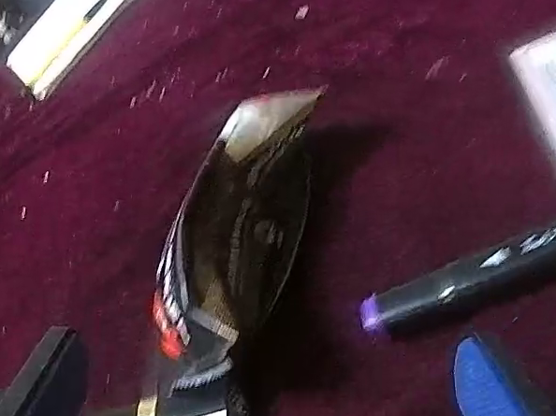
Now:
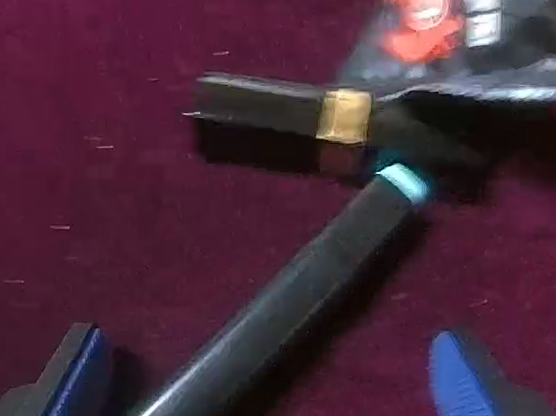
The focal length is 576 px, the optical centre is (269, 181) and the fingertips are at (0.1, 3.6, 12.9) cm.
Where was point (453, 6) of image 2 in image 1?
[167, 318]
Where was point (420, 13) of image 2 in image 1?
[161, 325]
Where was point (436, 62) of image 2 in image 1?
[176, 361]
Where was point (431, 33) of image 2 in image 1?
[170, 337]
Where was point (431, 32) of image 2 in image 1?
[170, 336]
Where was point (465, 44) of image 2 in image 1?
[183, 343]
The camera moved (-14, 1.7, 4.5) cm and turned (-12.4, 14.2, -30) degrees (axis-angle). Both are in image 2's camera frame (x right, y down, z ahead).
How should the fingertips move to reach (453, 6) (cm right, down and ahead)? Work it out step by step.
Match in image 1: (167, 318)
Lens distortion: large, but it has little effect on this depth
Corrected for the turn = (167, 318) rotated by (12.4, -14.2, 30) degrees = (-9, 90)
Parallax in x = -9 - 453 = -462 px
Pixels from centre = -9 - 269 = -278 px
Depth = (focal length · move right - pixels from centre · move ahead) / parallax = (576 · (-14) - (-278) · 4.5) / (-462) = (-8064 - (-1251)) / (-462) = -6813 / (-462) = 14.7 cm
Right of the camera ≈ 5.0 cm
Down from the camera ≈ -4.8 cm
Offset = (right, down, depth) - fingertips = (5.0, -4.8, 14.7) - (0.1, 3.6, 12.9) = (4.9, -8.4, 1.8) cm
Between the fingers? no
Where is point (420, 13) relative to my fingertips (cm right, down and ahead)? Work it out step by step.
Match in image 1: (161, 325)
Lens distortion: large, but it has little effect on this depth
Corrected for the turn = (161, 325) rotated by (12.4, -14.2, 30) degrees = (-19, 93)
Parallax in x = -19 - 420 = -439 px
Pixels from centre = -19 - 269 = -288 px
Depth = (focal length · move right - pixels from centre · move ahead) / parallax = (576 · (-14) - (-288) · 4.5) / (-439) = (-8064 - (-1296)) / (-439) = -6768 / (-439) = 15.4 cm
Right of the camera ≈ 4.3 cm
Down from the camera ≈ -4.7 cm
Offset = (right, down, depth) - fingertips = (4.3, -4.7, 15.4) - (0.1, 3.6, 12.9) = (4.2, -8.3, 2.5) cm
Between the fingers? no
